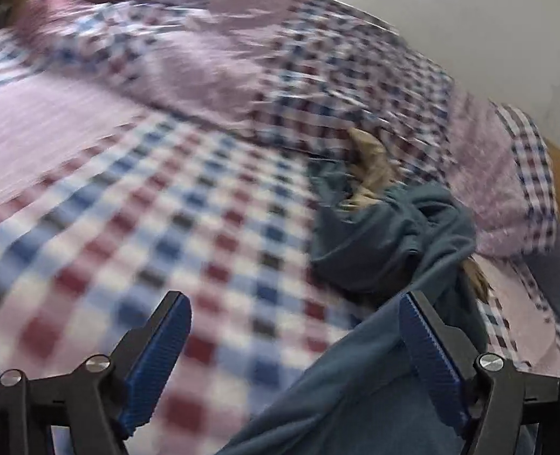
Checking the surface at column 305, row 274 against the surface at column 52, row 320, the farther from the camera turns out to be the surface at column 305, row 274.
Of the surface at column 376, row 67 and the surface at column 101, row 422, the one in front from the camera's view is the surface at column 101, row 422.
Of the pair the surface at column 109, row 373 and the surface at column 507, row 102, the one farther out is the surface at column 507, row 102.
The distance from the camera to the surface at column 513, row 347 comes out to 424 millimeters.
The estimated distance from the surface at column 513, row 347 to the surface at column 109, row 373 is 580 millimeters.
